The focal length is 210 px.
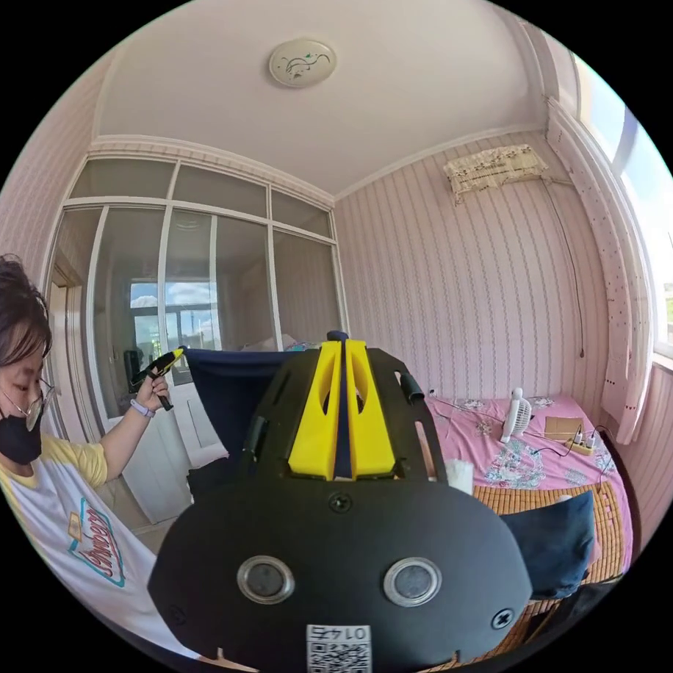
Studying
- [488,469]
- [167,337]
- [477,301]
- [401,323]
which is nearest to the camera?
[488,469]

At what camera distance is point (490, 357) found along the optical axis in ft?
5.07

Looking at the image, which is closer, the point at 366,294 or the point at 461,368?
the point at 461,368

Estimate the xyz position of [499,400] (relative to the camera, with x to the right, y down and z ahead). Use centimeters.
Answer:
(144.2, 56.0, 141.7)

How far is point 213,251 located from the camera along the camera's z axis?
1.43 m

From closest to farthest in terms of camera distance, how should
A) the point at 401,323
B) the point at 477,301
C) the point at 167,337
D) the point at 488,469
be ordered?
the point at 488,469 < the point at 167,337 < the point at 477,301 < the point at 401,323

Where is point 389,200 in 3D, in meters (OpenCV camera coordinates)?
(0.583, -1.514, 1.957)

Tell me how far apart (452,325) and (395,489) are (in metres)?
2.03

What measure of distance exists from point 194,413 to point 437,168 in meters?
3.02

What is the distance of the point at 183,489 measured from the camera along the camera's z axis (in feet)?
3.13

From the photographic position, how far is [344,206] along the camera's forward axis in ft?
7.68

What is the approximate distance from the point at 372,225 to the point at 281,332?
5.125 feet

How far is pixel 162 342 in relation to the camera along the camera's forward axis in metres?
1.10

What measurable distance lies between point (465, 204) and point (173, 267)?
2.53 meters

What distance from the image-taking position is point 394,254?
2.03m

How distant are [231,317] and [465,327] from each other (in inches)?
80.80

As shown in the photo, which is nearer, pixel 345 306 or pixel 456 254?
pixel 456 254

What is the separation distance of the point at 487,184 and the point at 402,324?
1582 millimetres

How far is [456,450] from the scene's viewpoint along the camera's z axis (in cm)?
97.6

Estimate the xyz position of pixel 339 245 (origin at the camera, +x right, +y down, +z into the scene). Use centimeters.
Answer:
(3.8, -114.0, 244.9)

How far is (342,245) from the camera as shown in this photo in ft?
7.93

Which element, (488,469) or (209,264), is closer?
(488,469)

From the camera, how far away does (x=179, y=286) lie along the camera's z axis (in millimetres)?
1230
